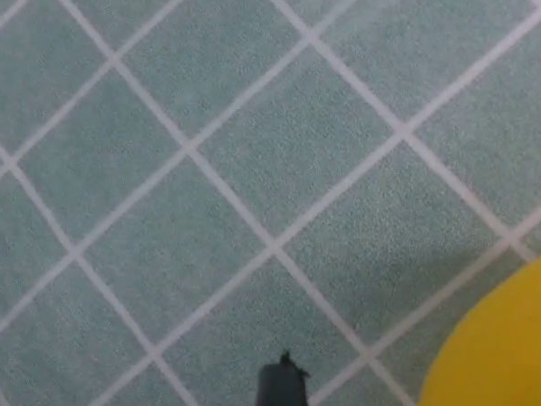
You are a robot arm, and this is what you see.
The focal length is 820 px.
- The point at (390, 384) and the point at (181, 136): distance? Give it in mm.
= 96
- Estimate how far from the lens the point at (174, 307) is. Give it in mm.
= 245
- What is the distance between the camera and the point at (176, 65)? Give it in mm.
= 256
- Find the real distance, not the image one, between the point at (176, 65) and the point at (131, 200). Give it in mm.
= 44
